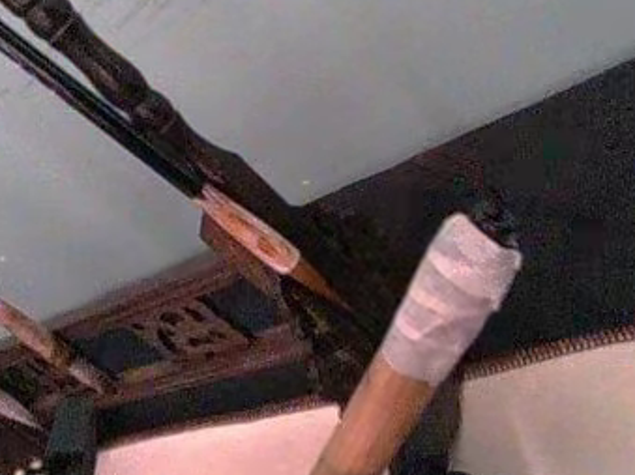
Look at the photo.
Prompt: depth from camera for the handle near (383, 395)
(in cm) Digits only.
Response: 16.1

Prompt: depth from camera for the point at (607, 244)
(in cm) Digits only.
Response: 29.3

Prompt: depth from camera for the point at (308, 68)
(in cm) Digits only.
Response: 39.1

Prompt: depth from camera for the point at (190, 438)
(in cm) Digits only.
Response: 38.5

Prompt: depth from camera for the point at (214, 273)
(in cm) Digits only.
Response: 25.8

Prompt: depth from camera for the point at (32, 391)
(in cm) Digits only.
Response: 38.3

